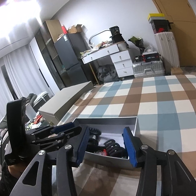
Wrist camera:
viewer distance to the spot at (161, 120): 20 cm
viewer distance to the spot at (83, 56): 182 cm
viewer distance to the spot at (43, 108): 64 cm
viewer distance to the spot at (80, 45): 195 cm
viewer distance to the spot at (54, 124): 59 cm
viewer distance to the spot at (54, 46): 203 cm
